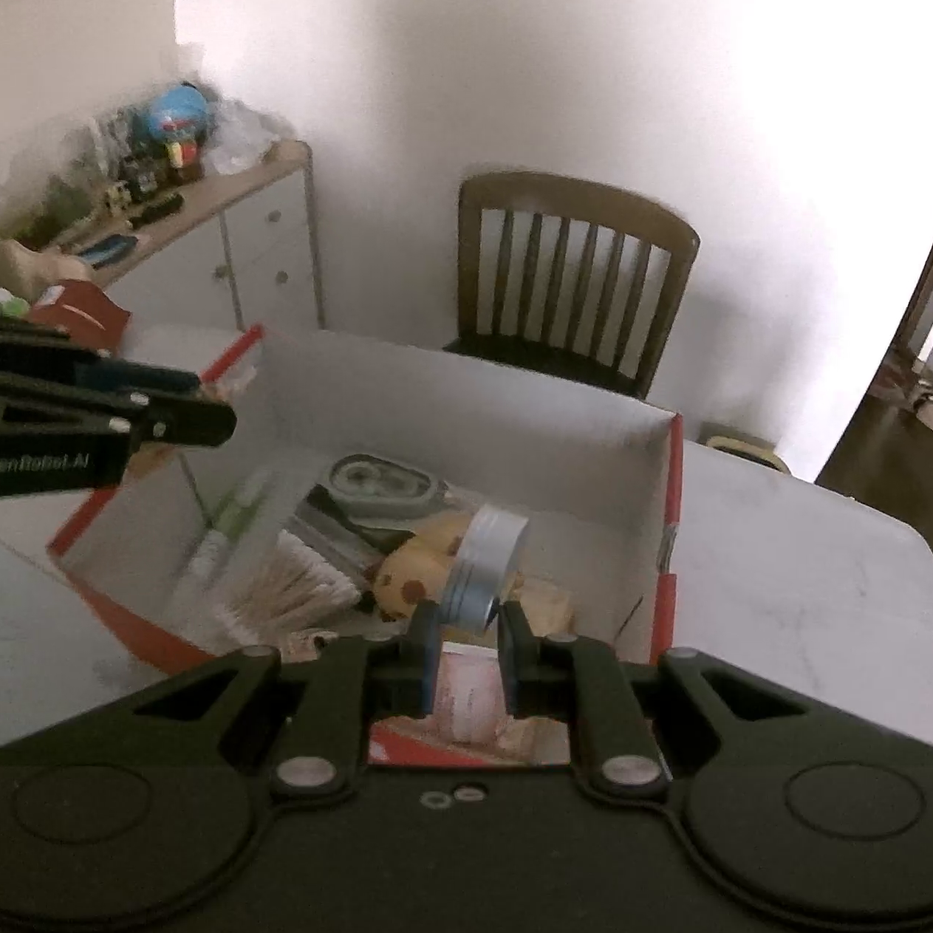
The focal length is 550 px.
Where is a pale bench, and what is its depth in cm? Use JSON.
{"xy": [815, 572], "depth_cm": 35.5}
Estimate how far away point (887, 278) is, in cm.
81.0
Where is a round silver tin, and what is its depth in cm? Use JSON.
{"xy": [487, 563], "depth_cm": 13.8}
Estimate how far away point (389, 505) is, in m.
0.360
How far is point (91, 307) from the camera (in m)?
0.461
